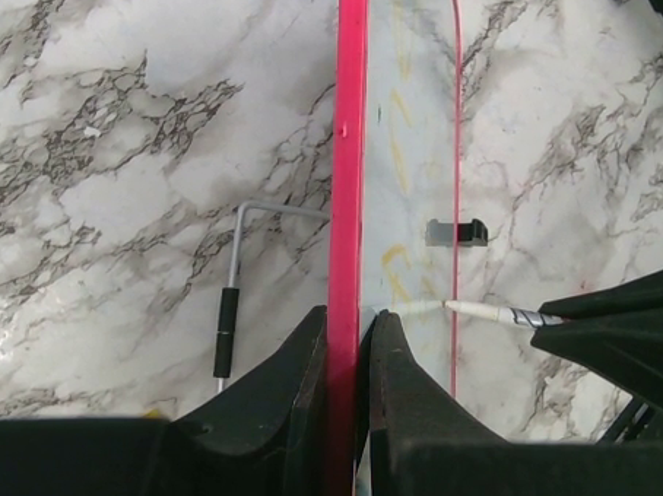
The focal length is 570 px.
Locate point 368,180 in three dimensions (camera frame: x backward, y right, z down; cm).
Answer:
(-13.1, 0.9, -1.5)

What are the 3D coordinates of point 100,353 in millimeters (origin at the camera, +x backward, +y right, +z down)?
(-323, -127, 59)

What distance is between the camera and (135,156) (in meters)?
0.34

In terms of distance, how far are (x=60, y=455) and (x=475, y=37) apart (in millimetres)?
447

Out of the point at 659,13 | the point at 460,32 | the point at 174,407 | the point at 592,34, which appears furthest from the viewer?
the point at 659,13

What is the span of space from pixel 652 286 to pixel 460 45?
241 millimetres

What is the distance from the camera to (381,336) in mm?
126

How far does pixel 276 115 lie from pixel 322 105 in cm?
3.2

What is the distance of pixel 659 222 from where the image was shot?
0.49m

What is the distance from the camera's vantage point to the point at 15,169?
31.6cm

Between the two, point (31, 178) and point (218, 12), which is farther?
point (218, 12)

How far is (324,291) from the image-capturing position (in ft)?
1.22

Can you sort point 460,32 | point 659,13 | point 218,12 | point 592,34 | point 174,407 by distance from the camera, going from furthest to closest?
point 659,13
point 592,34
point 460,32
point 218,12
point 174,407

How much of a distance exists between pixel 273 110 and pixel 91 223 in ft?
0.42

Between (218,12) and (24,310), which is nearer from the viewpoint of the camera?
(24,310)

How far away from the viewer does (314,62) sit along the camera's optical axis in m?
0.38

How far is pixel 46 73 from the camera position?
32.5cm

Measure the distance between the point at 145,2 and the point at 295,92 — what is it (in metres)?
0.10

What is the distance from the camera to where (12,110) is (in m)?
0.32

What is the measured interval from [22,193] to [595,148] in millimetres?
416

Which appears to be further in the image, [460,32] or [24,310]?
[460,32]

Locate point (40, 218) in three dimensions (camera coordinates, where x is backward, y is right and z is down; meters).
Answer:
(-0.318, -0.156, -0.016)

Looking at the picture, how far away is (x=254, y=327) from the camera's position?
13.95 inches
